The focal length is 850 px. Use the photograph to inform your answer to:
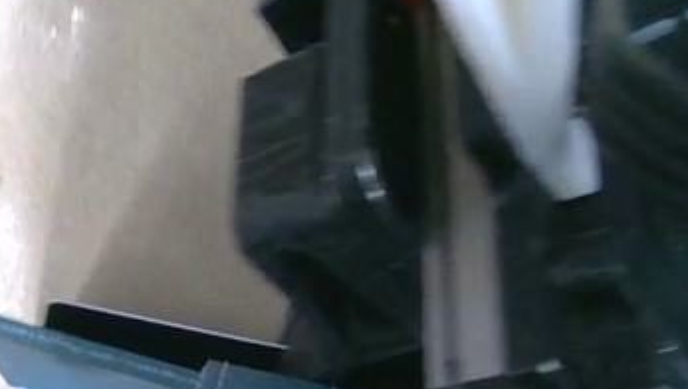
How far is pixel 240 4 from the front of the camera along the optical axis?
180 millimetres

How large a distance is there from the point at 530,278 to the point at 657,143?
0.059ft

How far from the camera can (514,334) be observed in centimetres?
7.2

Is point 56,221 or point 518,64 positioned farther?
point 56,221

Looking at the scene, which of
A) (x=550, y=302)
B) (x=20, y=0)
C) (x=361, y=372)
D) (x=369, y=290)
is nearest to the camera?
(x=550, y=302)

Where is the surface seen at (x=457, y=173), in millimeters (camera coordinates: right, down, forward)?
(10, -2, 81)

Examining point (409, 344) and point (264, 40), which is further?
point (264, 40)

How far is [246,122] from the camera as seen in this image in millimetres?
88

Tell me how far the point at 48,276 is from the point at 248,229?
11.5cm

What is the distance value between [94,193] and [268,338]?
0.052 m

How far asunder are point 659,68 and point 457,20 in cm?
1.8

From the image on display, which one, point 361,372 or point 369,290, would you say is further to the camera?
point 361,372

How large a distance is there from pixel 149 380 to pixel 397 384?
37mm

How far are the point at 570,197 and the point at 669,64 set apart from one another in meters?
0.018

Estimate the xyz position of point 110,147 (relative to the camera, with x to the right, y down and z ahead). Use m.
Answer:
(-0.050, -0.010, 0.179)

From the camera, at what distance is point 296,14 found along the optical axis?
0.100 m

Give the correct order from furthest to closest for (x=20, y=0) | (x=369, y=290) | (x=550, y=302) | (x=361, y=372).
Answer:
(x=20, y=0)
(x=361, y=372)
(x=369, y=290)
(x=550, y=302)

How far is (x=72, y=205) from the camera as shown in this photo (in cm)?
18.0

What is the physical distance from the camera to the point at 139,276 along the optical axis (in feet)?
0.613

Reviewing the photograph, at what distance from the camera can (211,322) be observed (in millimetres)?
193

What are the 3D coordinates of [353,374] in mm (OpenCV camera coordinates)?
(1, 26, 124)

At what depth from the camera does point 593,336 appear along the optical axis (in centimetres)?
7.3

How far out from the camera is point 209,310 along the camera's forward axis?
192 millimetres
